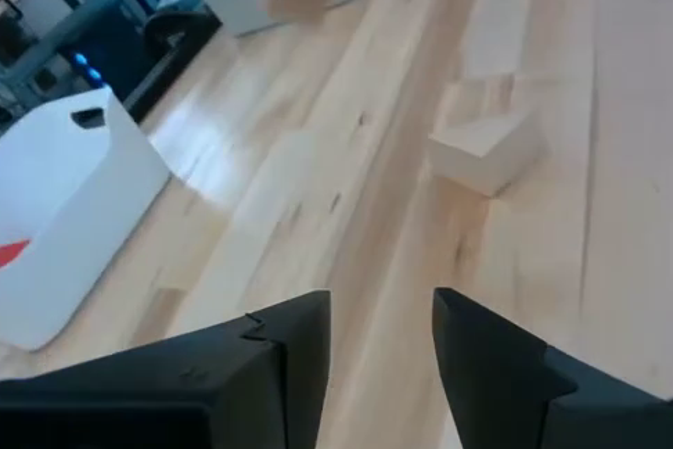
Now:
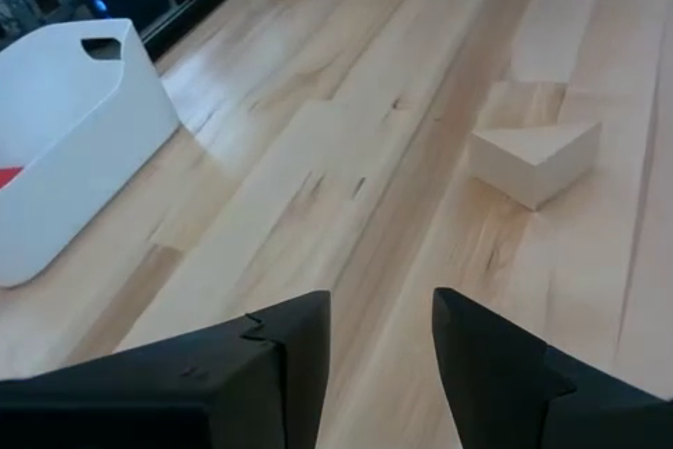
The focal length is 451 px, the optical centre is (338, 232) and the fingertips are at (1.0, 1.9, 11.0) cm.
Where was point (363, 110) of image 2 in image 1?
[333, 131]
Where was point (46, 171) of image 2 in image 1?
[51, 237]
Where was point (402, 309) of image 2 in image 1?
[386, 307]
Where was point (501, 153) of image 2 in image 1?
[452, 150]
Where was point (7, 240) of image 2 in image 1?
[26, 306]
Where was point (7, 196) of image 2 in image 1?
[20, 266]
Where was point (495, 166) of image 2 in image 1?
[451, 163]
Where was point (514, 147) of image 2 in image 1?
[462, 143]
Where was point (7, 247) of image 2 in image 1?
[27, 312]
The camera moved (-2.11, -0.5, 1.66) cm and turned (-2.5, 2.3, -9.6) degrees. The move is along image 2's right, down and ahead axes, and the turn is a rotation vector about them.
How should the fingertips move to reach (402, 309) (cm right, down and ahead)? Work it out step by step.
In image 1: (386, 307)
Lens distortion: small
Corrected for the turn = (386, 307) rotated by (2.5, -2.3, 9.6) degrees = (356, 292)
Disparity in x = 356 - 402 = -46 px
Pixels from centre = 356 - 338 = 18 px
Depth = (focal length * move right - pixels from centre * move ahead) / disparity = (451 * (-2.11) - 18 * 1.66) / (-46) = (-951.61 - 29.88) / (-46) = -981.49 / (-46) = 21.3 cm
Right of the camera = (x - centre x) * depth / focal length = (402 - 338) * 21.3 / 451 = 3.0 cm
Down from the camera = (y - centre y) * depth / focal length = (309 - 232) * 21.3 / 451 = 3.6 cm
From the fingertips = (right, down, depth) - fingertips = (3.0, 3.6, 21.3) - (1.0, 1.9, 11.0) = (2.0, 1.7, 10.3) cm
Would the fingertips close on that exact spot? no
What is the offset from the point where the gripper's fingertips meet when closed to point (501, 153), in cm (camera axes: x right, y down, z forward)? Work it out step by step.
In image 1: (452, 150)
Lens distortion: small
Corrected for the turn = (452, 150) rotated by (2.5, -2.3, 9.6) degrees = (447, 149)
Disparity in x = 447 - 501 = -54 px
Pixels from centre = 447 - 338 = 109 px
Depth = (focal length * move right - pixels from centre * move ahead) / disparity = (451 * (-2.11) - 109 * 1.66) / (-54) = (-951.61 - 180.94) / (-54) = -1132.55 / (-54) = 21.0 cm
Right of the camera = (x - centre x) * depth / focal length = (501 - 338) * 21.0 / 451 = 7.6 cm
Down from the camera = (y - centre y) * depth / focal length = (153 - 232) * 21.0 / 451 = -3.7 cm
From the fingertips = (right, down, depth) - fingertips = (7.6, -3.7, 21.0) - (1.0, 1.9, 11.0) = (6.6, -5.6, 10.0) cm
Would the fingertips close on that exact spot? no
